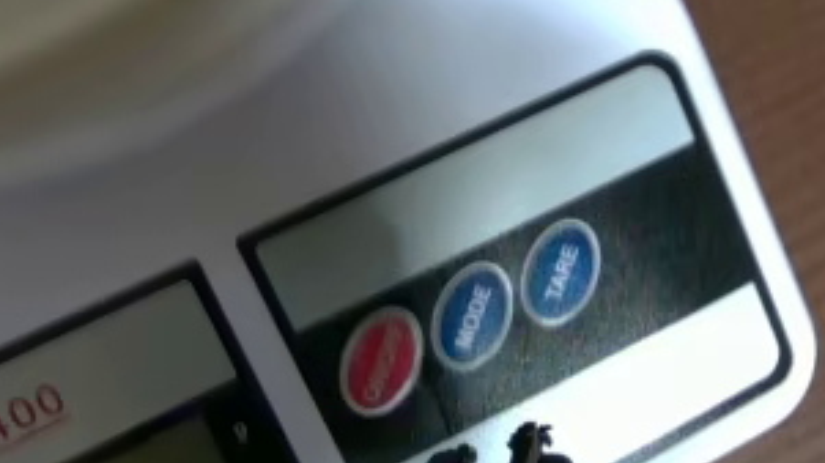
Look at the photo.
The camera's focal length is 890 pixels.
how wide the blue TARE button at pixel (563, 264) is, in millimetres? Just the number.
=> 11
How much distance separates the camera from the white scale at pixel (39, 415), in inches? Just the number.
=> 4.5
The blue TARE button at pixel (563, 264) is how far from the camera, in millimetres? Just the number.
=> 128
